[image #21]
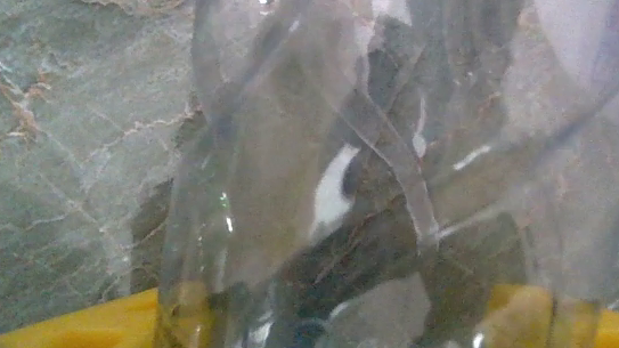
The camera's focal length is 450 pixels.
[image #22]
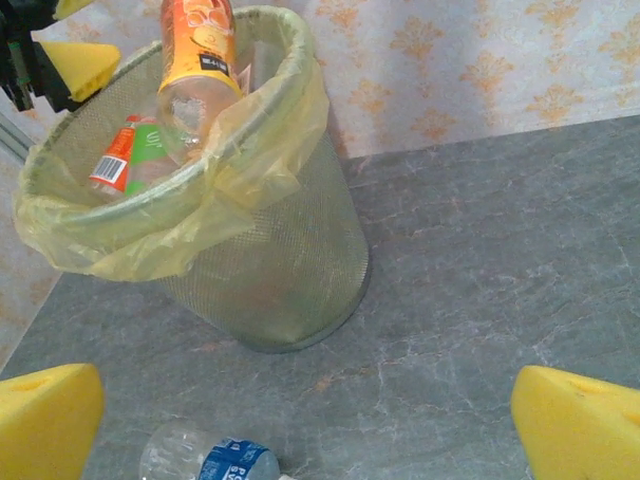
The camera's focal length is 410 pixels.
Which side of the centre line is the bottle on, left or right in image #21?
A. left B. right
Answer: B
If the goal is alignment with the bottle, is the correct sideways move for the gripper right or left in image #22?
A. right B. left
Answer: B
